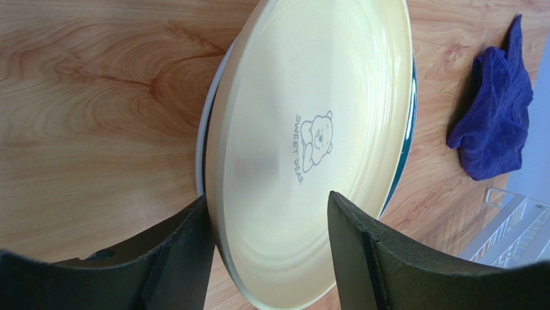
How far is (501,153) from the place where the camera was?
43.9 centimetres

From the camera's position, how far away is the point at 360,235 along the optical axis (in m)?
0.089

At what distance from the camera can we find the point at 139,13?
13.1 cm

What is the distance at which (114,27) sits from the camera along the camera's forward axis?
12.7 cm

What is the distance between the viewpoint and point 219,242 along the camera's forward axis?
120mm

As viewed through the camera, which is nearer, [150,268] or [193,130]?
[150,268]

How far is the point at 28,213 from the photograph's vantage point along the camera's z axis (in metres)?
0.125

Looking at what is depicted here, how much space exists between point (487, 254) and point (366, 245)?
16.34 inches

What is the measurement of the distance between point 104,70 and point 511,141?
542mm

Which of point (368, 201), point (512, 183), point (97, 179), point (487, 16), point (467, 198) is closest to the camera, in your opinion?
point (97, 179)

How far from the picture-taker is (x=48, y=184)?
0.415ft

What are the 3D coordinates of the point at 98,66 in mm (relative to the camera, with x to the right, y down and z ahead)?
(-75, -38, 127)

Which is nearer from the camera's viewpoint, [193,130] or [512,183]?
[193,130]

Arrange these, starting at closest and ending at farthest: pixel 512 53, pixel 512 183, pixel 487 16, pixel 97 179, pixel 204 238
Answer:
pixel 204 238, pixel 97 179, pixel 487 16, pixel 512 53, pixel 512 183

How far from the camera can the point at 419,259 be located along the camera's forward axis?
0.066m

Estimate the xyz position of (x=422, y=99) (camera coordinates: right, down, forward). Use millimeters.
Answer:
(151, -56, 306)

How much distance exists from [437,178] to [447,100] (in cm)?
10.1

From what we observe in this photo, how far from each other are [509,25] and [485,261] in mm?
315

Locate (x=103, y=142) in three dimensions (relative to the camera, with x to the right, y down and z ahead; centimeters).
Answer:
(-7.8, -0.6, 13.6)

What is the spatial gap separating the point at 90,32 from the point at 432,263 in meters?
0.144

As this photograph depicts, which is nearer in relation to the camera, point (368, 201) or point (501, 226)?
point (368, 201)

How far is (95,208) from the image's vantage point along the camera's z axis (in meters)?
0.140

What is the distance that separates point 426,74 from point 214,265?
263mm
